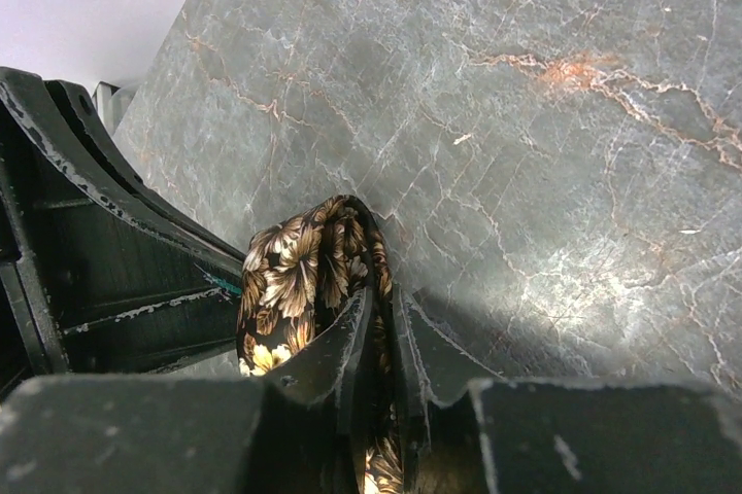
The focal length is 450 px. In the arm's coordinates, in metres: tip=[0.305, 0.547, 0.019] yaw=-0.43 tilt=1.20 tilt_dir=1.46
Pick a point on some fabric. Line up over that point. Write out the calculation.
Fabric: at (317, 256)
Going straight down, the gripper lands at: (384, 298)
Offset right in the picture ~ -0.009 m
Offset up in the picture ~ 0.013 m
Picture right, in the arm's axes = (cos(yaw), sin(yaw)) = (cos(-0.43), sin(-0.43)) = (0.909, -0.417)
Picture up, in the arm's axes = (-sin(yaw), cos(yaw)) = (0.417, 0.909)
Move = offset right * picture right + offset up * picture up = -0.009 * (0.909, -0.417) + 0.013 * (0.417, 0.909) = (-0.003, 0.016) m
New position = tip + move = (0.305, 0.547) + (-0.003, 0.016) = (0.302, 0.563) m
Distance to move = sqrt((-0.003)**2 + 0.016**2) = 0.016 m
Lined up before moving (within 0.02 m)? 0.016 < 0.02, so yes
